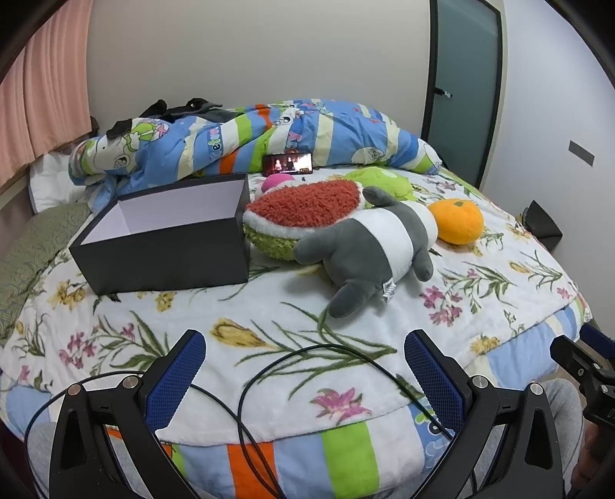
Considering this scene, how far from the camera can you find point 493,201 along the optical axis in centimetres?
167.7

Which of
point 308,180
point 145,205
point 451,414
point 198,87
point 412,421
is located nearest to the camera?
point 451,414

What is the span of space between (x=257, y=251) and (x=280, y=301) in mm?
128

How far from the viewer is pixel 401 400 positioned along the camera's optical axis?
21.7 cm

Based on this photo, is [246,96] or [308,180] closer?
[308,180]

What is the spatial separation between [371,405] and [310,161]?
700mm

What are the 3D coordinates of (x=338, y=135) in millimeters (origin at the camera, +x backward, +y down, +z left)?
(-689, -412, -105)

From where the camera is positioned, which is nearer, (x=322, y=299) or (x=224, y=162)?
(x=322, y=299)

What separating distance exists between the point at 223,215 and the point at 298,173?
0.34m

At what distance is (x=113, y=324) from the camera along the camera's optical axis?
27.3cm

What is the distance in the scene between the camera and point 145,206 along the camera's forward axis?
43.0 cm

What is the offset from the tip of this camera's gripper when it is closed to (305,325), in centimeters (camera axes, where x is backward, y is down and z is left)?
(-17.2, 4.9, 0.0)

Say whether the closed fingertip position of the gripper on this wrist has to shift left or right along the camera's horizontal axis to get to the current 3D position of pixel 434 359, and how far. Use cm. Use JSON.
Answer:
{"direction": "right", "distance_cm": 5.3}

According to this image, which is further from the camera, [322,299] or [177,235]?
[322,299]

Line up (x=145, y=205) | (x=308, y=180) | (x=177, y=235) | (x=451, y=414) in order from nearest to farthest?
(x=451, y=414) → (x=177, y=235) → (x=145, y=205) → (x=308, y=180)

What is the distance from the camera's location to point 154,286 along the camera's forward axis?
1.069 ft

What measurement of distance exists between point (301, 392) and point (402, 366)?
0.12 metres

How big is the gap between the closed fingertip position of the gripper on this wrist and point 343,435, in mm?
160

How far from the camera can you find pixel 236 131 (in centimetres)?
66.6

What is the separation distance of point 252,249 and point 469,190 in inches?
30.34

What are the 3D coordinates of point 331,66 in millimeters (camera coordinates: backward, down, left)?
(-1002, -1107, -148)

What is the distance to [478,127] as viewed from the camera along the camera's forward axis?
134.4 centimetres

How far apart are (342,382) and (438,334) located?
15.2 cm

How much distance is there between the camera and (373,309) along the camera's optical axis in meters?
0.32

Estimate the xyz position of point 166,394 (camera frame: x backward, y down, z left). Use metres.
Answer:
(-0.075, 0.056, 0.059)

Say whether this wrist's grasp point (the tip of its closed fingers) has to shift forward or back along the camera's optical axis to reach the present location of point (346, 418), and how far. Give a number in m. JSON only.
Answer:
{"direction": "forward", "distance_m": 0.075}

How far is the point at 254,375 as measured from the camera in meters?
0.25
